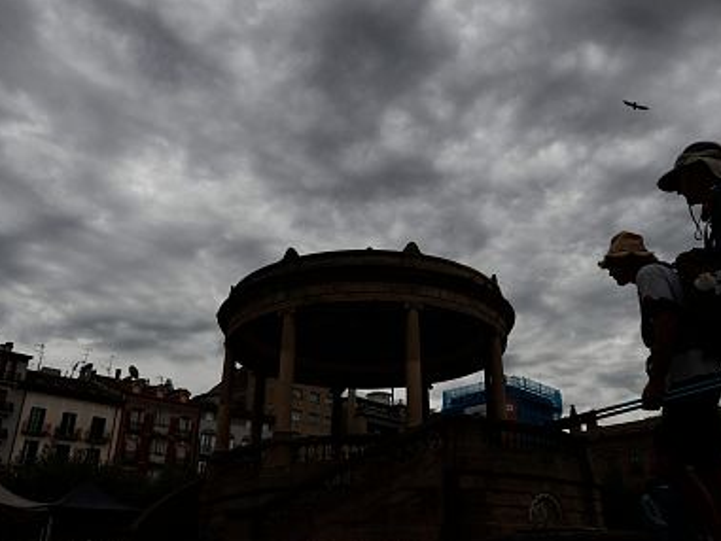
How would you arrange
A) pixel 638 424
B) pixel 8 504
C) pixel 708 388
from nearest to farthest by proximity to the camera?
pixel 708 388, pixel 8 504, pixel 638 424

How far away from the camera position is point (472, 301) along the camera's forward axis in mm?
19773

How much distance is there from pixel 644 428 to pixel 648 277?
58.1 meters

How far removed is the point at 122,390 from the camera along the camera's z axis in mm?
66503

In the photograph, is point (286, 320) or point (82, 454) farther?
point (82, 454)

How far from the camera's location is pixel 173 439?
2574 inches

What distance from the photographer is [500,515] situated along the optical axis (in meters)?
14.3

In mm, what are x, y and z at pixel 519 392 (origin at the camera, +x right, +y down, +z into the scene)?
(16925, 12857, 68905)

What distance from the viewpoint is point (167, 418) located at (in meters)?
65.9

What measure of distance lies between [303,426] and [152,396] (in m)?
16.9

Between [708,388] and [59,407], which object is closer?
[708,388]

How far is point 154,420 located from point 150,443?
2.14 m

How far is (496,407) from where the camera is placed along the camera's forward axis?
20584 mm

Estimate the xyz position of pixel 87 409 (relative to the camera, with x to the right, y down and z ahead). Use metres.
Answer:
(-24.60, 12.56, 61.11)

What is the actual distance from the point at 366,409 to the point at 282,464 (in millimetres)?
55652

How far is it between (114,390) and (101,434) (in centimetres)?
541

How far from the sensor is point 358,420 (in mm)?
67846

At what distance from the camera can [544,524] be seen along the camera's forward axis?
15290 millimetres

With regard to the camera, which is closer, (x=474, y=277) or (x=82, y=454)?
(x=474, y=277)

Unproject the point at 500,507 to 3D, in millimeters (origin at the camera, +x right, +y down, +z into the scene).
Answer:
(3091, 5177, 14404)

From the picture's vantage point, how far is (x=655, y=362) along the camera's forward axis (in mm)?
4140

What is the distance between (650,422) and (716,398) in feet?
192

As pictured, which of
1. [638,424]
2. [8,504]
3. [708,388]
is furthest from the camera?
[638,424]
